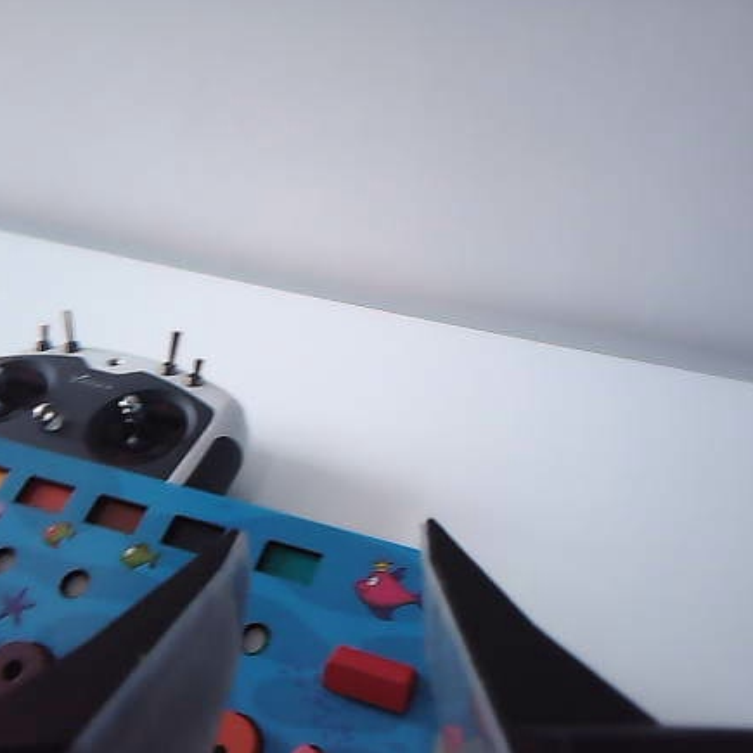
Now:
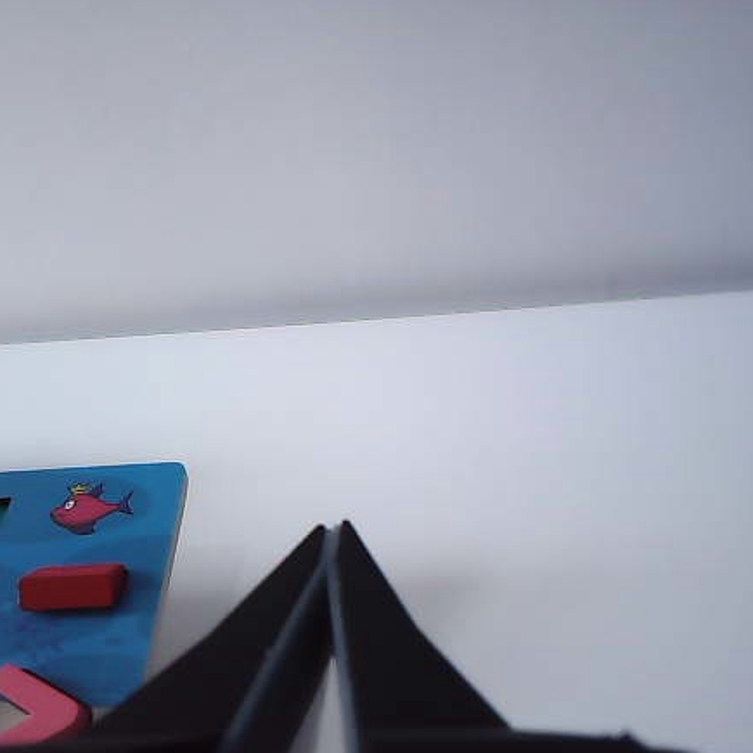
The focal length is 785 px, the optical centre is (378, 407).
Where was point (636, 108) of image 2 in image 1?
out of view
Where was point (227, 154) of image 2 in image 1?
[560, 171]
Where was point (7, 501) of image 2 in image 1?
[319, 556]
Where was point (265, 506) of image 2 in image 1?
[529, 587]
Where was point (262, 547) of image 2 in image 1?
hidden
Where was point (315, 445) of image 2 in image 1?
[586, 525]
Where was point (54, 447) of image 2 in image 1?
[333, 443]
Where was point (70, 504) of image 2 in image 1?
[373, 581]
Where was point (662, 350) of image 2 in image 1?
out of view
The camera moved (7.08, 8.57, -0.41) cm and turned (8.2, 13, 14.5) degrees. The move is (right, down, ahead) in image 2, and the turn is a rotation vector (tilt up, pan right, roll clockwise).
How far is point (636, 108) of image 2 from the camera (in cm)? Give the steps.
Match in image 1: out of view, so can't triangulate
Depth by eye ~ 51.0 cm
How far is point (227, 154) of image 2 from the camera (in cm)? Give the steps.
Match in image 1: (560, 171)
Lens distortion: small
Without the rotation = (560, 171) rotated by (-8.2, -13, -14.5) degrees = (330, 278)
Disparity in y = 278 - 154 = 124 px
Pixels from centre = 278 - 407 = -129 px
Depth = (focal length * move down - pixels from centre * move ahead) / disparity = (785 * 8.57 - (-129) * (-0.41)) / 124 = (6727.45 - 52.89) / 124 = 6674.56 / 124 = 53.8 cm
